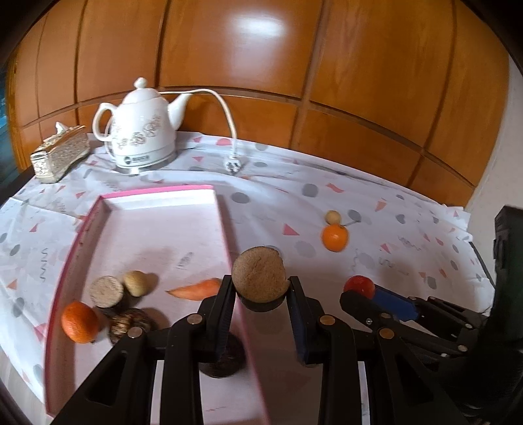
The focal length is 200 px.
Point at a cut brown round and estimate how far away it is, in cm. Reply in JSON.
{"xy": [258, 270], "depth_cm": 10.8}
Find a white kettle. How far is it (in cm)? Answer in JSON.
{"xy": [146, 123], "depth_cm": 29.5}
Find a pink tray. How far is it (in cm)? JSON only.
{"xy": [166, 232], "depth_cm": 23.7}
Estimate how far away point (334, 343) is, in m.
0.06
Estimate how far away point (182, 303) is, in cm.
17.2
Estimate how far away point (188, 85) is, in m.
0.38
